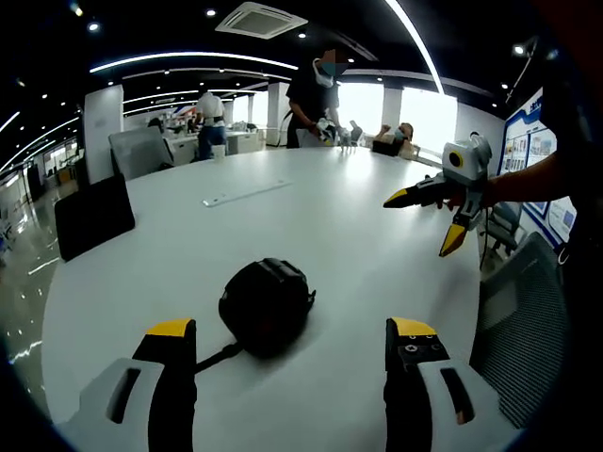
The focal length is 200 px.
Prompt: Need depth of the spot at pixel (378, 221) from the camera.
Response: 0.441 meters

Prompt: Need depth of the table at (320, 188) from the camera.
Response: 0.615 meters

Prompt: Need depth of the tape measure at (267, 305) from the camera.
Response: 0.144 meters

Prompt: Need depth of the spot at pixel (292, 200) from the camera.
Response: 0.519 meters

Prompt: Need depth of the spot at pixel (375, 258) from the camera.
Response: 0.321 meters

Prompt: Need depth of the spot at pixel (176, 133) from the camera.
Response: 3.456 meters

